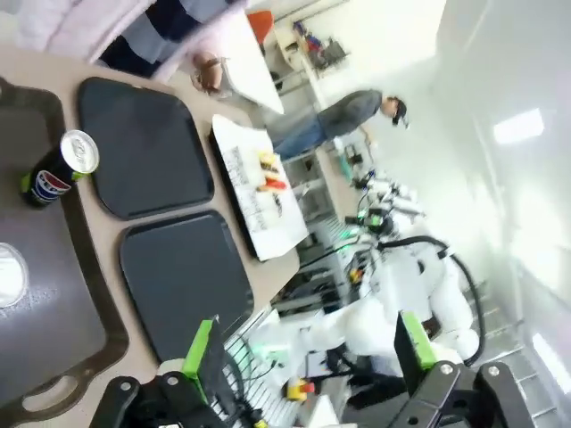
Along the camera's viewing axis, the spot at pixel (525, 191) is 2.64 metres out.
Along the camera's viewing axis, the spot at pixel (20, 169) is 0.31 metres out.
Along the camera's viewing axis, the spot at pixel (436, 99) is 3.73 metres out.
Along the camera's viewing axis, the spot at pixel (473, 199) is 3.94 metres out.
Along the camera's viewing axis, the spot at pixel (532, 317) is 3.11 metres out.
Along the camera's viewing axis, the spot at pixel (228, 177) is 0.80 metres out.
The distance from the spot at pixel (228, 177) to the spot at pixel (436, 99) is 3.90 metres.
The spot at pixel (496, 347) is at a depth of 3.86 metres.
